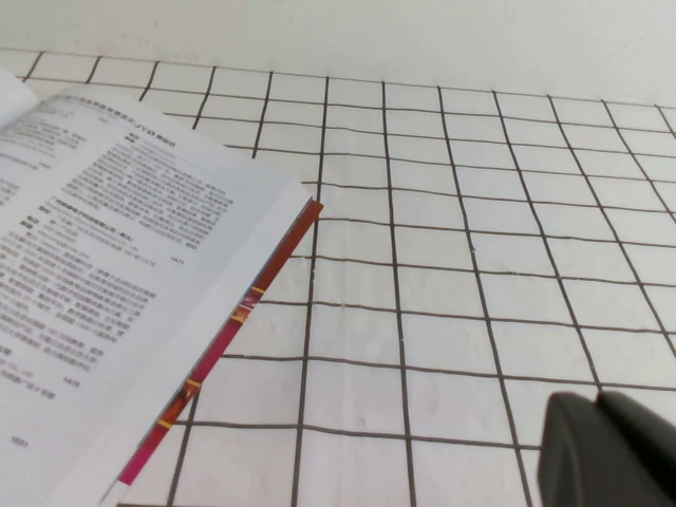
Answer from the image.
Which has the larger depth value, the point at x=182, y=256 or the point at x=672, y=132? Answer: the point at x=672, y=132
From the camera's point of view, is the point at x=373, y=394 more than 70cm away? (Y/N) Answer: N
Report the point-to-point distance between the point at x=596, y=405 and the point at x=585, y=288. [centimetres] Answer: about 28.1cm
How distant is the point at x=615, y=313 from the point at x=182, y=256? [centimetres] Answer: about 23.8cm
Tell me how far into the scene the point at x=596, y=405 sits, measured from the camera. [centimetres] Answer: about 10.8cm
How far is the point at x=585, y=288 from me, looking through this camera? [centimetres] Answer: about 37.0cm
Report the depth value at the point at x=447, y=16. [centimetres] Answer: about 52.0cm
